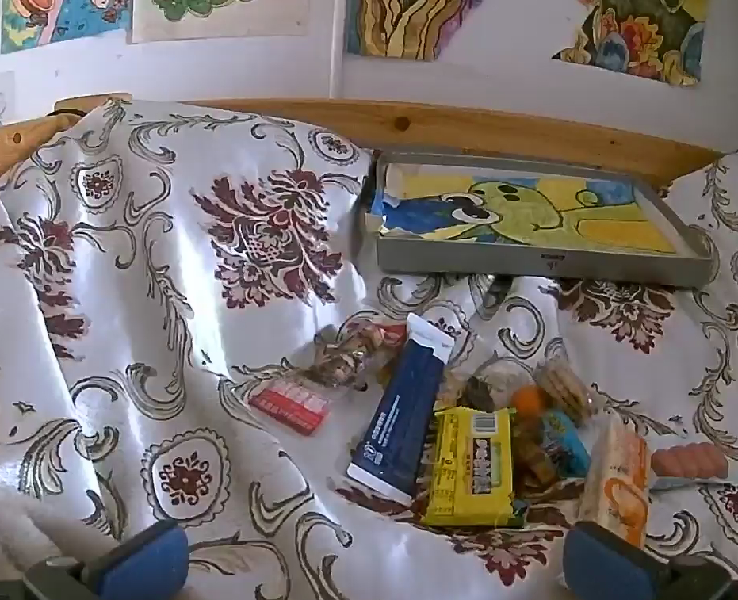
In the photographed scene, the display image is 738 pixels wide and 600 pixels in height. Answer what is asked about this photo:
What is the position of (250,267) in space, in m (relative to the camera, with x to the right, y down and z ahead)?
(-0.102, -0.029, 0.500)

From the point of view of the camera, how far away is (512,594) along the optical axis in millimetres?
253

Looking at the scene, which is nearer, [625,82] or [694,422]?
[694,422]

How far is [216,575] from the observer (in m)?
0.25

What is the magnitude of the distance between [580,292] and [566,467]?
0.22 metres

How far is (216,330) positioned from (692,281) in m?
0.46

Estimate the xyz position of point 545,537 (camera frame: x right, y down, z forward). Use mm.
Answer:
(96, 127, 289)

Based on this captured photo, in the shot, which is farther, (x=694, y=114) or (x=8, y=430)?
(x=694, y=114)

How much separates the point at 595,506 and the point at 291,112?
1.977 ft

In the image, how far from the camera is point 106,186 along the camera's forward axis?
51.3cm

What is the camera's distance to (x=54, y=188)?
0.48m

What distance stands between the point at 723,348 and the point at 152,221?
526mm

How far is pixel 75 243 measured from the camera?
0.44 metres

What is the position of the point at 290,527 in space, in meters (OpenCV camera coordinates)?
(-0.039, 0.109, 0.268)

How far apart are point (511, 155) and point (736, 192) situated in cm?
29.2

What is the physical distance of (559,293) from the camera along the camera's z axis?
1.758 feet

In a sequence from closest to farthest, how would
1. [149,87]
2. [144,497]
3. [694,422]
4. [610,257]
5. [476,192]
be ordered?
[144,497]
[694,422]
[610,257]
[476,192]
[149,87]

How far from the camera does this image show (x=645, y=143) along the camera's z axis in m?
0.72

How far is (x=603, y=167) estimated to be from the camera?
73.5 cm

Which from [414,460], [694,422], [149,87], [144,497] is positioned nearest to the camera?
[144,497]

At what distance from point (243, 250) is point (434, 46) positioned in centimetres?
44.0

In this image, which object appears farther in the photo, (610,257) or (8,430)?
(610,257)

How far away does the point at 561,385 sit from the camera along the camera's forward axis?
407 millimetres
